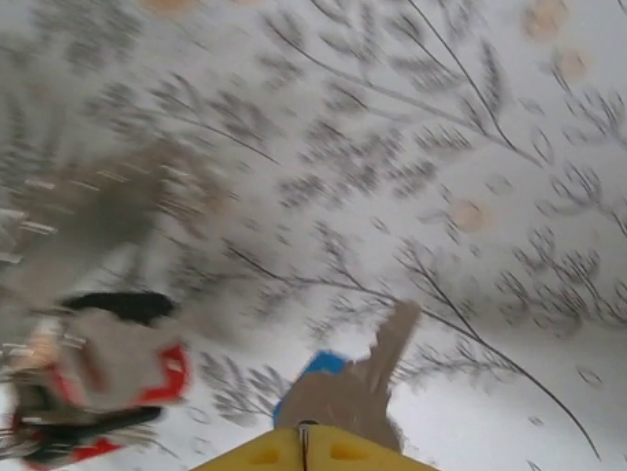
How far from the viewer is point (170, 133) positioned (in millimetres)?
229

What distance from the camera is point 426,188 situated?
179mm

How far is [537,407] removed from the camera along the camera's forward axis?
156 mm

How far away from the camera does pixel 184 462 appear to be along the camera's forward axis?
0.202m

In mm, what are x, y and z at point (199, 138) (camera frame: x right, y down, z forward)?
(-48, -40, 222)

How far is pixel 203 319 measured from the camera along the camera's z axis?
208 mm

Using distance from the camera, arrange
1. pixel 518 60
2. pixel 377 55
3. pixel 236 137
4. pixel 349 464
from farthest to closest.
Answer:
pixel 236 137
pixel 377 55
pixel 518 60
pixel 349 464

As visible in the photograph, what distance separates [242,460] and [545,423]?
112 mm

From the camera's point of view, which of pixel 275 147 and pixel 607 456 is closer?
pixel 607 456

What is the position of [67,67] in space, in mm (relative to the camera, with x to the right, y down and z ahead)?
(-122, -83, 262)

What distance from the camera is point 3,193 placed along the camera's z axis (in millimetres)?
270

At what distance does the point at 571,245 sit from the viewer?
0.521ft

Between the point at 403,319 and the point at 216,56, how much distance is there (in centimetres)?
13.3

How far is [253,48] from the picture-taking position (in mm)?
217

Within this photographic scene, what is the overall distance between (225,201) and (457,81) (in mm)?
96

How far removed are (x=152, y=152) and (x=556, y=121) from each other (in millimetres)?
158

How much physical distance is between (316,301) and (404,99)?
0.077 m

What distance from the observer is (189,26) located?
0.763 feet

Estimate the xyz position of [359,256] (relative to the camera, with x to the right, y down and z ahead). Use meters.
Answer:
(0.016, 0.007, 0.186)

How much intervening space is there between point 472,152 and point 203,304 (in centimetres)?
11.4

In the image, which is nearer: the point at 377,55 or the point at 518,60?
the point at 518,60

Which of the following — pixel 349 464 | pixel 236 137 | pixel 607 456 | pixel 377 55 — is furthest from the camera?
pixel 236 137

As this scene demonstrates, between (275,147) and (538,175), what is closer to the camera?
(538,175)
